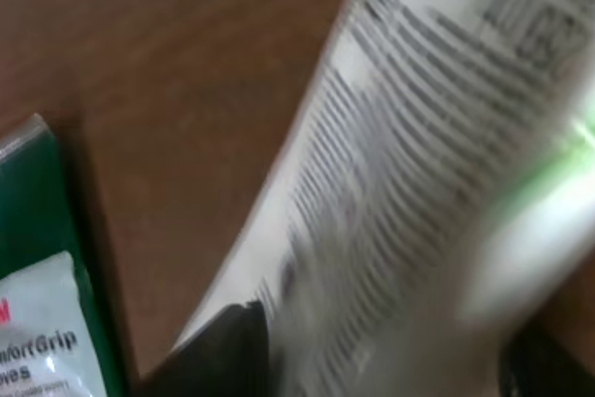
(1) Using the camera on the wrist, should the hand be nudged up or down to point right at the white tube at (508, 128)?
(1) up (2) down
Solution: 1
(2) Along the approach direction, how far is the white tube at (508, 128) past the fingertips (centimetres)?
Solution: 1.0 centimeters
